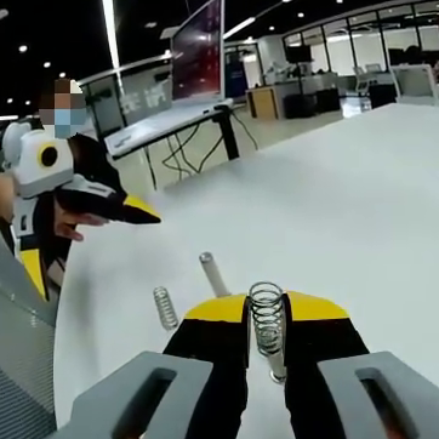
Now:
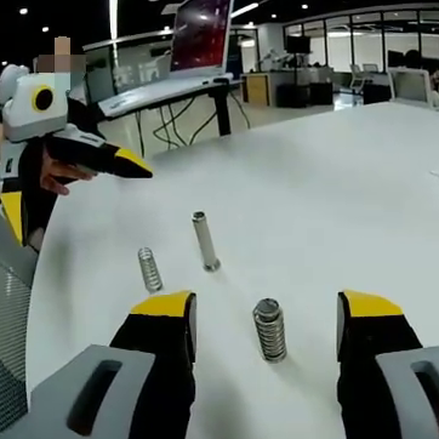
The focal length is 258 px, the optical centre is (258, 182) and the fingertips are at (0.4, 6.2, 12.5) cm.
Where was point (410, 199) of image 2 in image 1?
[420, 209]
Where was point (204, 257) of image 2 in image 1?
[216, 294]
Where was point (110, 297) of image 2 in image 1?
[131, 334]
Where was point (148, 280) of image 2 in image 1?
[164, 318]
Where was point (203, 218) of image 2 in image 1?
[210, 259]
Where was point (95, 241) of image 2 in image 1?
[113, 280]
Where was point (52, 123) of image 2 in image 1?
[60, 176]
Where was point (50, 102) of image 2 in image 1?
[55, 158]
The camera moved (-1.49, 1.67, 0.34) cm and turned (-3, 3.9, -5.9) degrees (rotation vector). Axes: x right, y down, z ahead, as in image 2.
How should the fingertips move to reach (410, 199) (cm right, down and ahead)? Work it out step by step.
Same point in image 1: (420, 209)
Lens distortion: too large to triangulate
Depth ≈ 29.5 cm
Right of the camera ≈ 19.8 cm
Down from the camera ≈ 2.2 cm
Offset = (right, down, depth) − fingertips = (19.8, 2.2, 29.5) − (0.4, 6.2, 12.5) = (19.4, -4.0, 17.0) cm
Between the fingers? no
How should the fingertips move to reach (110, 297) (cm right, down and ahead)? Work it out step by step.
Same point in image 1: (131, 334)
Lens distortion: too large to triangulate
Depth ≈ 19.2 cm
Right of the camera ≈ -13.6 cm
Down from the camera ≈ 10.6 cm
Offset = (right, down, depth) − fingertips = (-13.6, 10.6, 19.2) − (0.4, 6.2, 12.5) = (-14.0, 4.4, 6.7) cm
Between the fingers? no
